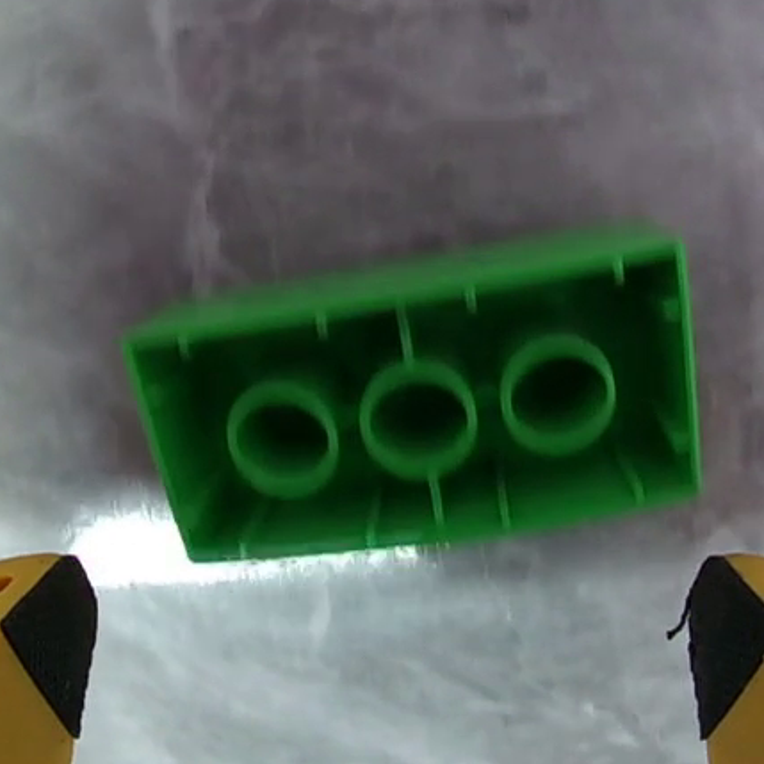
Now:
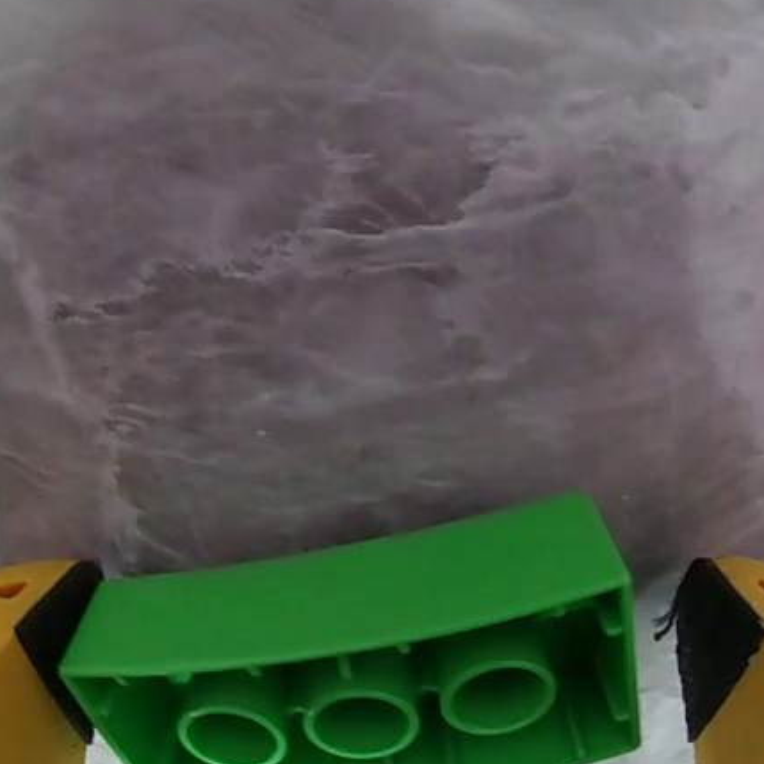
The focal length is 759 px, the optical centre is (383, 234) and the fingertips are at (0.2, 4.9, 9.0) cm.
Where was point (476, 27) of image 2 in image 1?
out of view
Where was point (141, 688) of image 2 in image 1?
[201, 373]
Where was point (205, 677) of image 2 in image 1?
[270, 348]
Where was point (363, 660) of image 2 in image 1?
[425, 336]
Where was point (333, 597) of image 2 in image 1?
[404, 273]
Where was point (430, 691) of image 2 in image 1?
[488, 394]
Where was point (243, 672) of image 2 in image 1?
[310, 329]
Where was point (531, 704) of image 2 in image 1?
[590, 412]
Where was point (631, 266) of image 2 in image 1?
[674, 25]
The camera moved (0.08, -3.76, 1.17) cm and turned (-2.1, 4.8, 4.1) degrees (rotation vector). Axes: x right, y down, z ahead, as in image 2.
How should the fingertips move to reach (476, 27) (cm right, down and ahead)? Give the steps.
In image 1: out of view, so can't triangulate
Depth ≈ 7.7 cm
Right of the camera = (x - centre x) · depth / focal length = (476 - 383) · 7.7 / 759 = 0.9 cm
Down from the camera = (y - centre y) · depth / focal length = (27 - 234) · 7.7 / 759 = -2.1 cm
From the fingertips = (right, down, depth) - fingertips = (0.9, -2.1, 7.7) - (0.2, 4.9, 9.0) = (0.7, -7.0, -1.3) cm
Between the fingers? no
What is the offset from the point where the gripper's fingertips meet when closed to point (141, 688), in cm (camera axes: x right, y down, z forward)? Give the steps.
In image 1: (201, 373)
Lens distortion: too large to triangulate
Depth ≈ 7.4 cm
Right of the camera ≈ -2.9 cm
Down from the camera ≈ 5.4 cm
From the fingertips = (right, down, depth) - fingertips = (-2.9, 5.4, 7.4) - (0.2, 4.9, 9.0) = (-3.1, 0.5, -1.6) cm
Between the fingers? maybe
